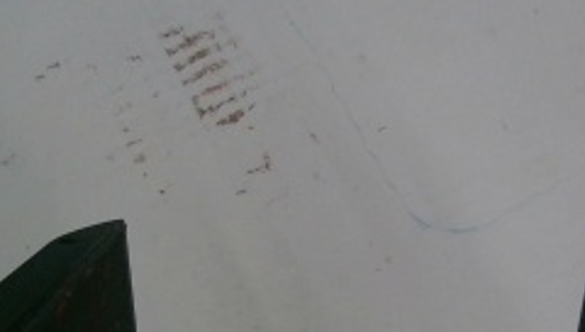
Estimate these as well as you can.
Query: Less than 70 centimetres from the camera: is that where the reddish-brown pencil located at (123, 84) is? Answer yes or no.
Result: not in view
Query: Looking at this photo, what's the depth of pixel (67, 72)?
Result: ~30.8 centimetres
